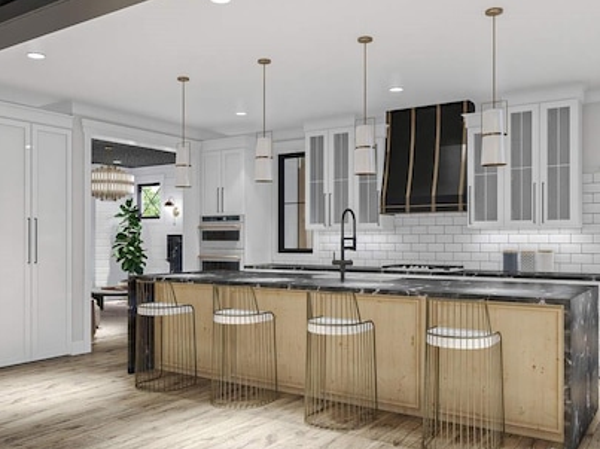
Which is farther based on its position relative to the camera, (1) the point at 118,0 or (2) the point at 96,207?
(2) the point at 96,207

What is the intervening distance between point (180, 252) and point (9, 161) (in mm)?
5409

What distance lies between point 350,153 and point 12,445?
4804mm

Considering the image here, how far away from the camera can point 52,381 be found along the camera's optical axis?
509 centimetres

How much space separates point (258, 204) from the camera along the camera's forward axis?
26.1 ft

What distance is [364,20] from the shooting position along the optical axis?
4.03m

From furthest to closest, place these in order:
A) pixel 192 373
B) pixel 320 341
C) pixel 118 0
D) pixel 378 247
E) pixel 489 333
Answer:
pixel 378 247
pixel 192 373
pixel 320 341
pixel 489 333
pixel 118 0

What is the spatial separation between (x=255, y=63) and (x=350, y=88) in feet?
3.99

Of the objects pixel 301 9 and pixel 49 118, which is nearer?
pixel 301 9

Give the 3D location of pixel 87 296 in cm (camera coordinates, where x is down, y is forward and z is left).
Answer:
(78, 640, 229)

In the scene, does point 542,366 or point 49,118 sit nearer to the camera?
point 542,366

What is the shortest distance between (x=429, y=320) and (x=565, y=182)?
2745mm

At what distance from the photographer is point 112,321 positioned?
8.86 m

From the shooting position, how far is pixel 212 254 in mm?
8011

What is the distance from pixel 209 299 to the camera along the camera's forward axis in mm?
5154

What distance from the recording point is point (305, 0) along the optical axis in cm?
370

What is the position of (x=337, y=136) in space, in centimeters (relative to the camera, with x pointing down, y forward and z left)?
(-106, 725, -44)

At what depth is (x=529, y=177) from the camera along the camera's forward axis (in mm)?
6036

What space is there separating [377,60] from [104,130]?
3.26m

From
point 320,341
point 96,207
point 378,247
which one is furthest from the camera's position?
point 96,207

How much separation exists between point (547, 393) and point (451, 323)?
26.9 inches

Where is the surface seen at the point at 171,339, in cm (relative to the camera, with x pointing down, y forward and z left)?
(104, 537, 115)

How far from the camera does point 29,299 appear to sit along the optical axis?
230 inches
